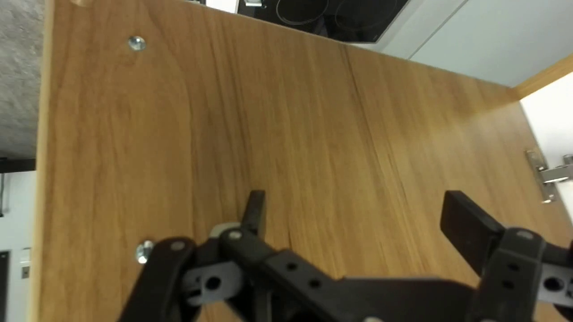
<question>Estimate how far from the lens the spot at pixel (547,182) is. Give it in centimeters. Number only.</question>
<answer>35.4</answer>
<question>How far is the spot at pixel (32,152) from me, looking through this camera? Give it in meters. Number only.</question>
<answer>3.566</answer>
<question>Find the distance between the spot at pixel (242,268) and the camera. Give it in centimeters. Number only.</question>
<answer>10.1</answer>
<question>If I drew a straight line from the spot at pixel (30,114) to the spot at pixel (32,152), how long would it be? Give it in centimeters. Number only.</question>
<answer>93.0</answer>
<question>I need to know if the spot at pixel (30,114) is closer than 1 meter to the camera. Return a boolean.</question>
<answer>false</answer>
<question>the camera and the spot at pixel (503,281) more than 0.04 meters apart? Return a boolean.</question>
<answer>true</answer>
